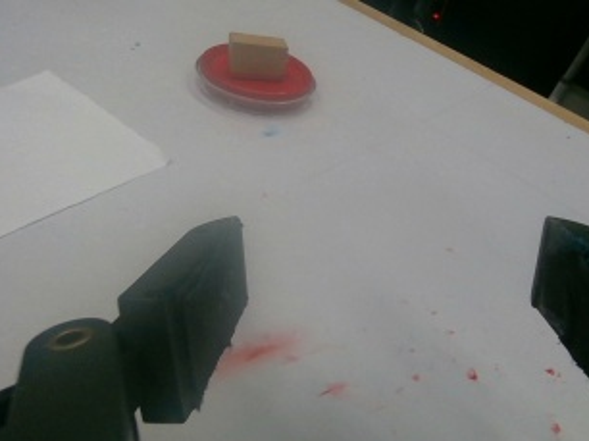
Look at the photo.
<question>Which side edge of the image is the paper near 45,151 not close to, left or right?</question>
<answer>right</answer>
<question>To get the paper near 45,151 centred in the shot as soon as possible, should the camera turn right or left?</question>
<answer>left</answer>
